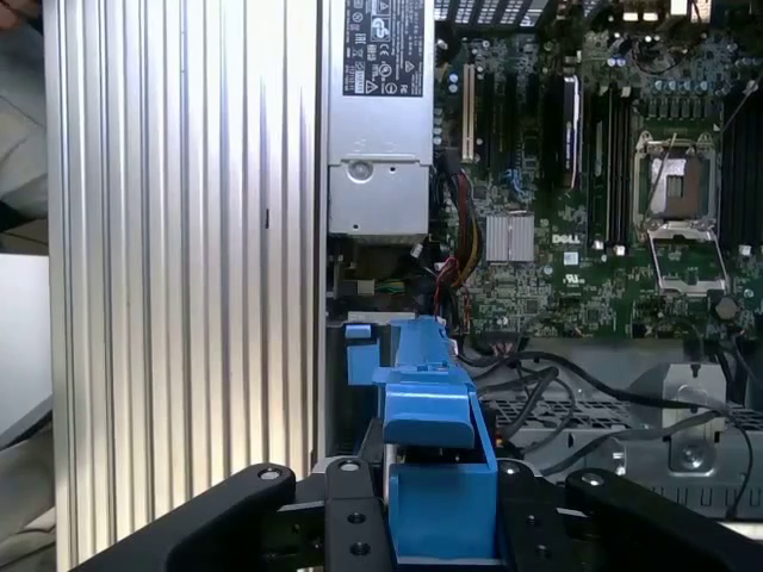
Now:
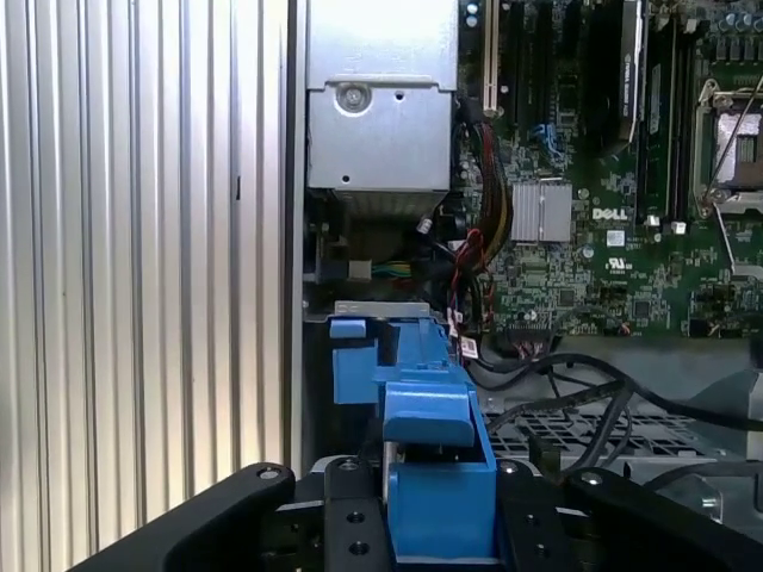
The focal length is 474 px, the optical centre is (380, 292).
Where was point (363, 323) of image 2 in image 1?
[368, 327]
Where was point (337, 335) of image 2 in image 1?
[350, 336]
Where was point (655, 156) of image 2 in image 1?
[599, 194]
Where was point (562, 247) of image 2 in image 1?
[527, 265]
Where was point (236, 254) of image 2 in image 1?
[266, 272]
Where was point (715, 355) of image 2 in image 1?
[655, 352]
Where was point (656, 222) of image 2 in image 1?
[600, 246]
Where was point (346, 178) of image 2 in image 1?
[355, 226]
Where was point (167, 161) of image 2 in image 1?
[210, 198]
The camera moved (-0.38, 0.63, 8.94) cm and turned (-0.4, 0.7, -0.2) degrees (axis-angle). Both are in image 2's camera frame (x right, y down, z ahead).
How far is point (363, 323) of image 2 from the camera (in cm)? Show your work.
Match in image 1: (368, 327)
Lens distortion: small
Without the rotation = (368, 327) rotated by (0.4, -0.7, 0.2) degrees = (362, 324)
Disparity in x = 362 - 363 = -1 px, too small to triangulate
Estimated depth ≈ 21.7 cm
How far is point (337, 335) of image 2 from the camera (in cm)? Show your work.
Match in image 1: (350, 336)
Lens distortion: small
Without the rotation = (350, 336) rotated by (0.4, -0.7, 0.2) degrees = (344, 333)
Disparity in x = 344 - 337 = 7 px, too small to triangulate
Estimated depth ≈ 21.6 cm
